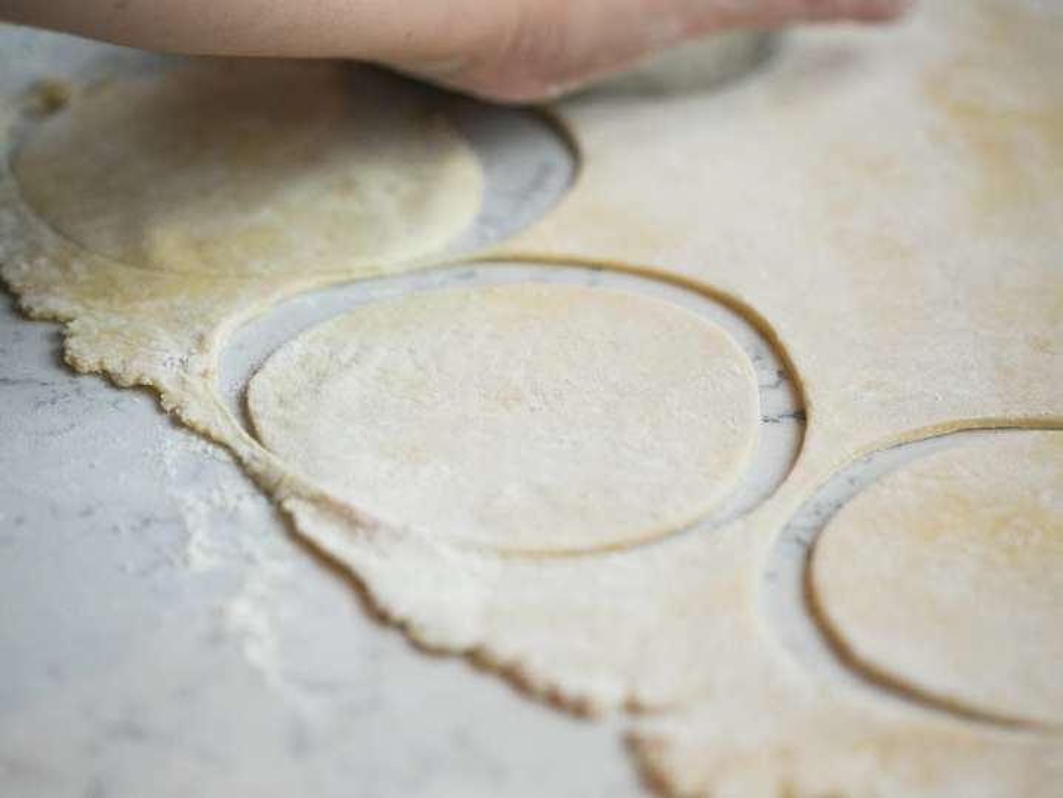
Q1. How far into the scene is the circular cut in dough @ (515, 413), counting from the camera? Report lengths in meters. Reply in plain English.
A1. From the lens, the circular cut in dough @ (515, 413) is about 0.356 meters away.

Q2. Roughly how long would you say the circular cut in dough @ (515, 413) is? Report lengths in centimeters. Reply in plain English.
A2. In the real world, the longest dimension of the circular cut in dough @ (515, 413) is about 9.8 centimeters.

